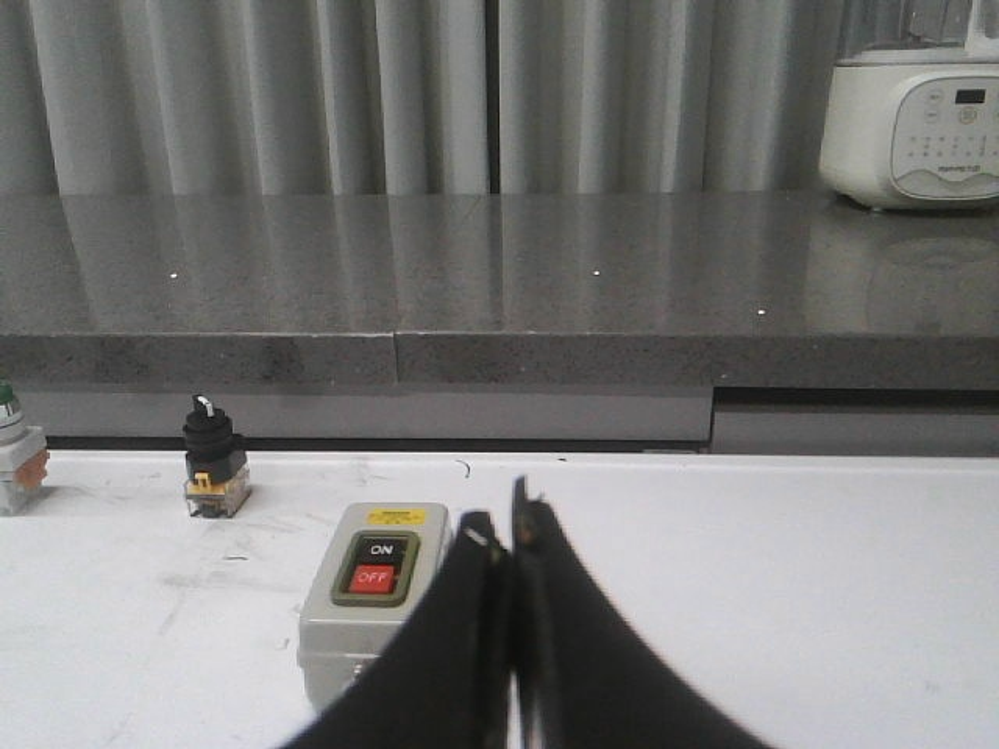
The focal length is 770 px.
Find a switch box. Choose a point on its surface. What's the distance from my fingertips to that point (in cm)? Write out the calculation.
Where the fingertips would meet: at (514, 567), depth ≈ 11.7 cm
Switch box: at (375, 603), depth ≈ 33.1 cm
Forward = object depth − fingertip depth = 33.1 − 11.7 = 21.4 cm
Right of the fingertips ≈ -5.4 cm
Down from the fingertips ≈ 7.4 cm
Straight-line distance = √(forward² + right² + down²) = √(21.4² + (-5.4)² + 7.4²) = 23.3 cm
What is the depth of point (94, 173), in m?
1.156
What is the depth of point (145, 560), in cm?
44.9
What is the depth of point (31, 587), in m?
0.428
